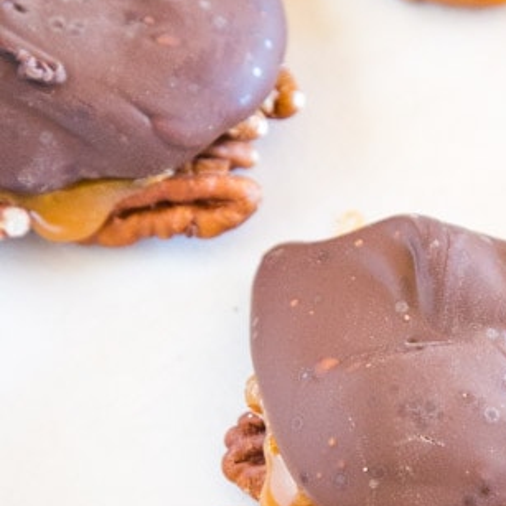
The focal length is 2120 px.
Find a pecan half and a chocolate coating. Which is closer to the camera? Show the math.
Pecan half: at (180, 208), depth ~ 31.5 cm
Chocolate coating: at (460, 384), depth ~ 28.5 cm
Depths: 28.5 < 31.5
Closer to the camera: chocolate coating
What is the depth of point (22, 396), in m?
0.311
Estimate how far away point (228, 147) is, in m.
0.319
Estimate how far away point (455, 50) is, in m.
0.334
